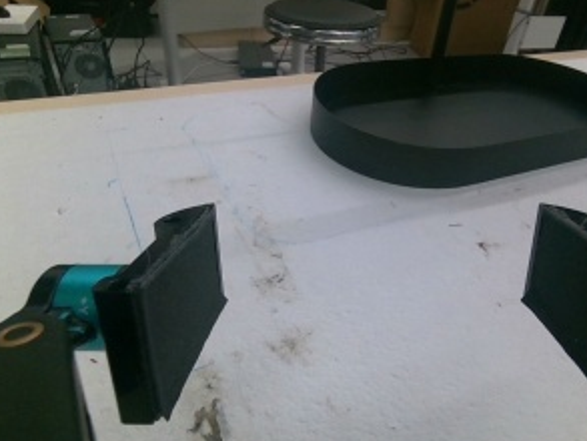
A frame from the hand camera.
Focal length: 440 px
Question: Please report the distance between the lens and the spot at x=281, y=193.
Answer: 0.270 m.

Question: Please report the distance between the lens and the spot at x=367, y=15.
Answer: 1.165 m.

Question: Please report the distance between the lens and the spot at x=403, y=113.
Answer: 0.371 m.

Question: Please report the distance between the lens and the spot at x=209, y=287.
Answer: 0.098 m.

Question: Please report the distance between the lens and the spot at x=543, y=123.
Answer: 0.375 m.

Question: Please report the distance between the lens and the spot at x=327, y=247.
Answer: 0.233 m.

